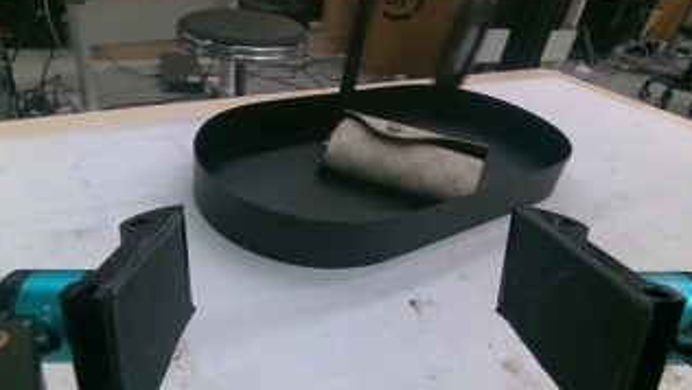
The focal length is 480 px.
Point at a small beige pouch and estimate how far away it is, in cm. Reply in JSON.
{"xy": [386, 152], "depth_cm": 31.7}
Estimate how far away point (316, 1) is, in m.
2.65
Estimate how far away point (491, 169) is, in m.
0.38
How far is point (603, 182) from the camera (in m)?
0.41
